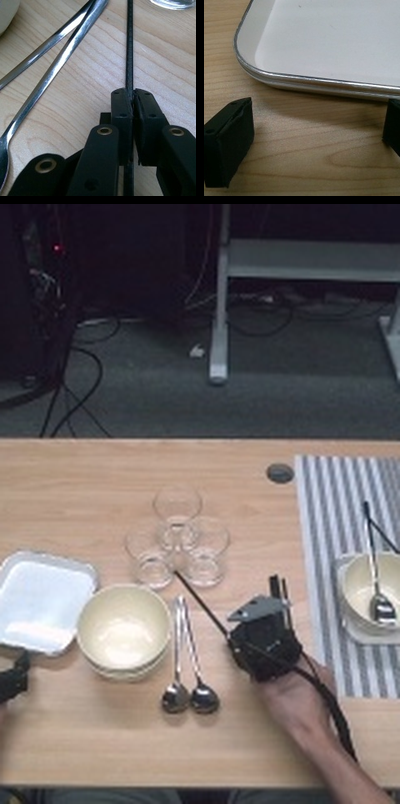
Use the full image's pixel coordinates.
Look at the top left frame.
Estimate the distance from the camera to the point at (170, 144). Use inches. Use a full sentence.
From the look of it, the point at (170, 144) is 2.4 in from the camera.
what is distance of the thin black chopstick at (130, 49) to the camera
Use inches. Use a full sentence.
The thin black chopstick at (130, 49) is at a depth of 5.1 in.
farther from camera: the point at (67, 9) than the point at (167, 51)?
Yes
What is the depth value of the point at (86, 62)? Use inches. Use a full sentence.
The point at (86, 62) lies at roughly 5.0 in from the camera.
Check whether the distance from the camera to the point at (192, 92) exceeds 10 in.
No
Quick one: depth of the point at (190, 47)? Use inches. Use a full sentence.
Measured from the camera, the point at (190, 47) is 5.0 in away.
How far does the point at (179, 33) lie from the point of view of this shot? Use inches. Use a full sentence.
The camera sees the point at (179, 33) at a depth of 5.2 in.
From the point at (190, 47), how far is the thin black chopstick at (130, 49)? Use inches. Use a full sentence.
The distance separating the point at (190, 47) and the thin black chopstick at (130, 49) is roughly 1.8 in.
